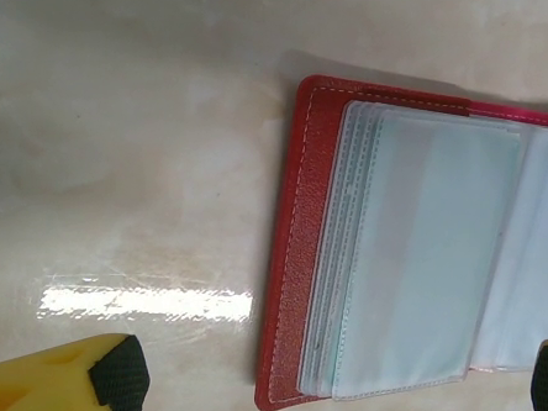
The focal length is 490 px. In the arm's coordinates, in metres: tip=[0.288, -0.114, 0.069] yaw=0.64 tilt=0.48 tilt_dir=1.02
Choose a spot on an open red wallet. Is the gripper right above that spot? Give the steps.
Open red wallet: at (299, 267)
Going straight down, the gripper lands at: (253, 251)
Error right in the image: about 0.011 m
Error up in the image: about -0.003 m
Image right, in the arm's axes = (cos(yaw), sin(yaw)) = (cos(0.64), sin(0.64)) = (0.802, 0.597)
Image up, in the arm's axes = (-sin(yaw), cos(yaw)) = (-0.597, 0.802)
Move = error right * image right + error up * image up = 0.011 * (0.802, 0.597) + (-0.003) * (-0.597, 0.802) = (0.011, 0.004) m
Goal = tip + move = (0.288, -0.114) + (0.011, 0.004) = (0.299, -0.110) m
Length of the move = sqrt(0.011^2 + 0.004^2) = 0.012 m
Lined up (within 0.02 m)? 0.012 < 0.02, so yes
